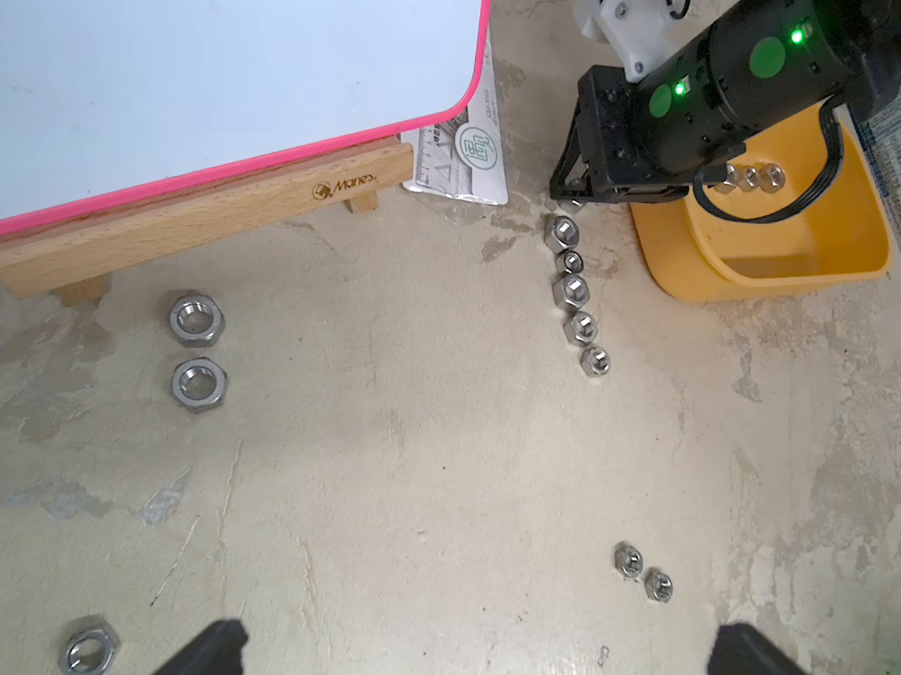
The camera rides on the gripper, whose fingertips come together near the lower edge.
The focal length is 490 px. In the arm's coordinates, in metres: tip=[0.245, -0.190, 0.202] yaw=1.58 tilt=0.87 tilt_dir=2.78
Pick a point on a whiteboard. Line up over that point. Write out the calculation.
Whiteboard: at (35, 86)
Where the gripper would land: (350, 584)
Offset right in the picture ≈ -0.138 m
Offset up in the picture ≈ 0.162 m
Picture right, in the arm's axes = (cos(yaw), sin(yaw)) = (cos(1.58), sin(1.58)) = (-0.009, 1.000)
Picture up, in the arm's axes = (-sin(yaw), cos(yaw)) = (-1.000, -0.009)
Move = offset right × picture right + offset up × picture up = -0.138 × (-0.009, 1.000) + 0.162 × (-1.000, -0.009) = (-0.161, -0.139) m
Target = tip + move = (0.245, -0.190) + (-0.161, -0.139) = (0.084, -0.329) m
Distance to move = √((-0.161)² + (-0.139)²) = 0.213 m
Lined up before the move (within 0.02 m)? 0.213 ≥ 0.02, so no
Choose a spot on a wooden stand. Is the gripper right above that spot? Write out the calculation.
Wooden stand: at (64, 259)
Where the gripper would land: (350, 584)
Offset right in the picture ≈ -0.131 m
Offset up in the picture ≈ 0.120 m
Picture right, in the arm's axes = (cos(yaw), sin(yaw)) = (cos(1.58), sin(1.58)) = (-0.009, 1.000)
Picture up, in the arm's axes = (-sin(yaw), cos(yaw)) = (-1.000, -0.009)
Move = offset right × picture right + offset up × picture up = -0.131 × (-0.009, 1.000) + 0.120 × (-1.000, -0.009) = (-0.119, -0.132) m
Target = tip + move = (0.245, -0.190) + (-0.119, -0.132) = (0.126, -0.322) m
Distance to move = √((-0.119)² + (-0.132)²) = 0.178 m
Lined up (within 0.02 m)? 0.178 ≥ 0.02, so no
